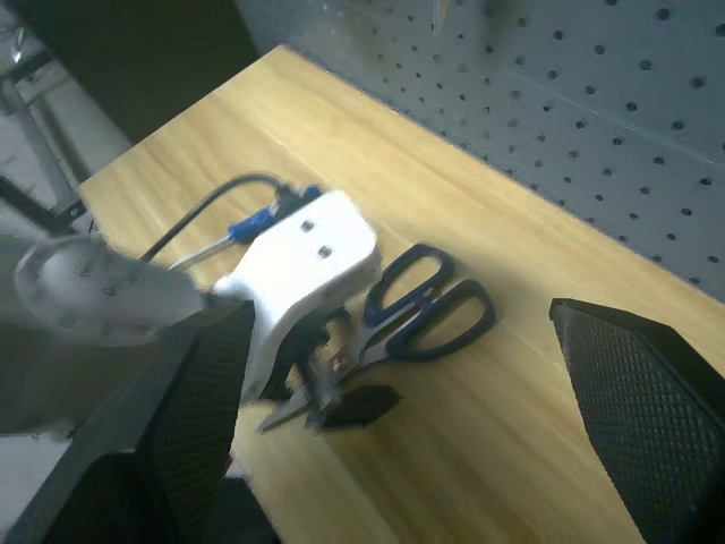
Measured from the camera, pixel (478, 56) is 11 inches away.
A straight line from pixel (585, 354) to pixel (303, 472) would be 9 inches long.
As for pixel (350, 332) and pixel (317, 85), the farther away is pixel (317, 85).
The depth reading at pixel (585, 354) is 4 inches.
